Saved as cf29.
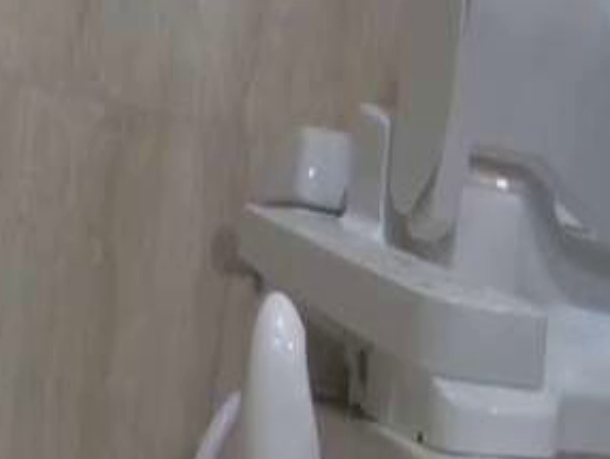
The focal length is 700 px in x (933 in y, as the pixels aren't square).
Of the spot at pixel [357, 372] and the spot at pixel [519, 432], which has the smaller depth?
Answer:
spot at pixel [519, 432]
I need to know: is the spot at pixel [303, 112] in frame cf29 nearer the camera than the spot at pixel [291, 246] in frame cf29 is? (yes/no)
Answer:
No
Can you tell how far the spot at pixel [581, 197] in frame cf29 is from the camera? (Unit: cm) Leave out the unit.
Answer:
51.0
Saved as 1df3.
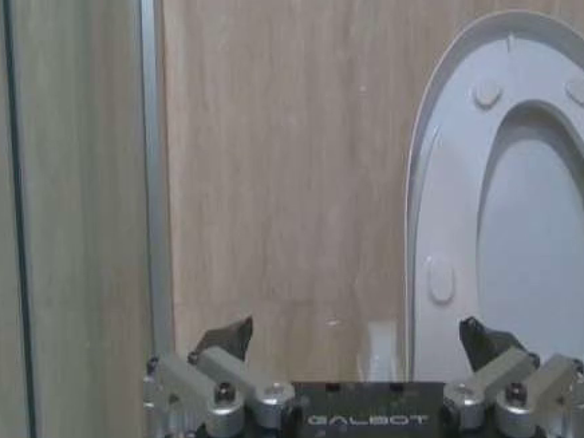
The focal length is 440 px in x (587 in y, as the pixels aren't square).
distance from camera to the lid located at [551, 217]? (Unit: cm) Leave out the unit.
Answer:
60.0
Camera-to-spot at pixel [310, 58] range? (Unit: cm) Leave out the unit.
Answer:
87.7
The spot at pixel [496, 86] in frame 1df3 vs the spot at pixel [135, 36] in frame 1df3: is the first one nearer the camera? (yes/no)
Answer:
Yes
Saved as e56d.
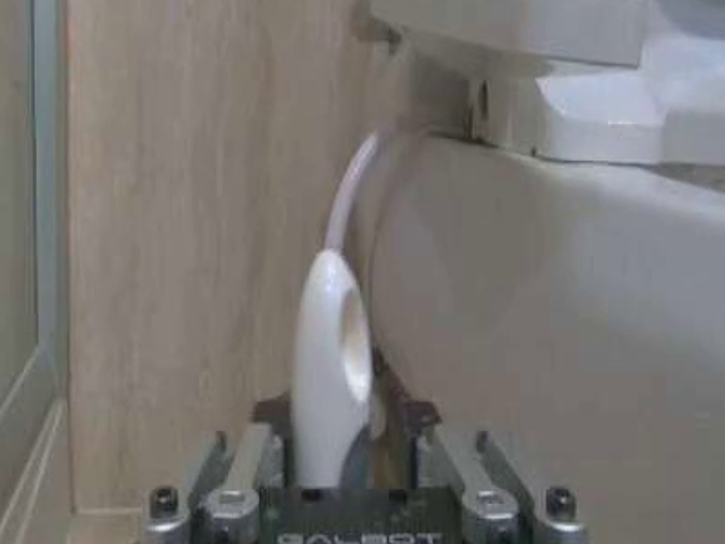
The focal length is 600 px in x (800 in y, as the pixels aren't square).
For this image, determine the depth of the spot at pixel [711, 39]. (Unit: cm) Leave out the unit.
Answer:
48.9
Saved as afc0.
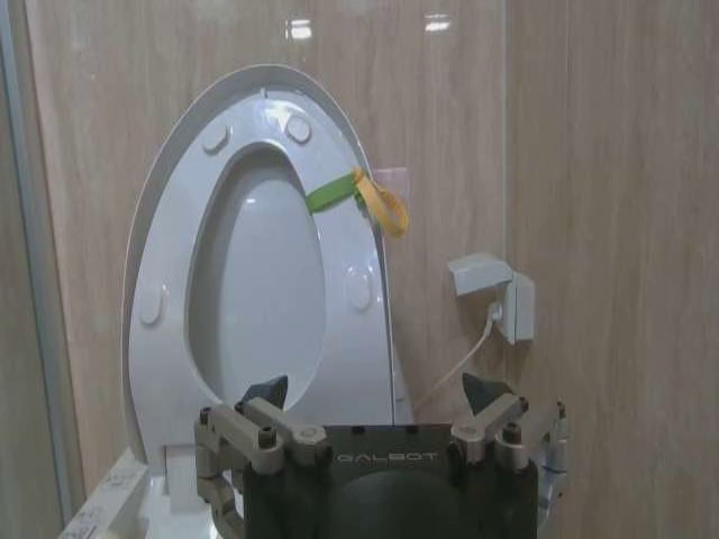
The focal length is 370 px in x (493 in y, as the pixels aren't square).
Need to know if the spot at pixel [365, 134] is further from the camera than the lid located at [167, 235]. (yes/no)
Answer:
Yes
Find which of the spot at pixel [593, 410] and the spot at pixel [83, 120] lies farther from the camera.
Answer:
spot at pixel [83, 120]
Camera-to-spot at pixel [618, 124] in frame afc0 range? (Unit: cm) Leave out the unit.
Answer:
47.1
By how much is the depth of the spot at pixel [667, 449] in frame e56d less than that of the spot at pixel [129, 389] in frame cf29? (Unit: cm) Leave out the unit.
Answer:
43.4
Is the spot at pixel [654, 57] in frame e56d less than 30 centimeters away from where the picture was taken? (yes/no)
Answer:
No
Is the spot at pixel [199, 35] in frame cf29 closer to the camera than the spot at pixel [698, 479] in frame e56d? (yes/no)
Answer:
No
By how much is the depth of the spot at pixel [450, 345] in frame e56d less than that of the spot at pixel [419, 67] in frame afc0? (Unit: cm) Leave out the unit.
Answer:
37.2
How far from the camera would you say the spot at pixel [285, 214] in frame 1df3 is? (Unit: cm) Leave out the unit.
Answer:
90.4
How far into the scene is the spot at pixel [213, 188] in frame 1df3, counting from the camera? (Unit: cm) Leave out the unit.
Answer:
91.3
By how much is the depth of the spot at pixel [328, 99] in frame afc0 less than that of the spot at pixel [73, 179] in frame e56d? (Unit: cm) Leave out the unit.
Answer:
11.8
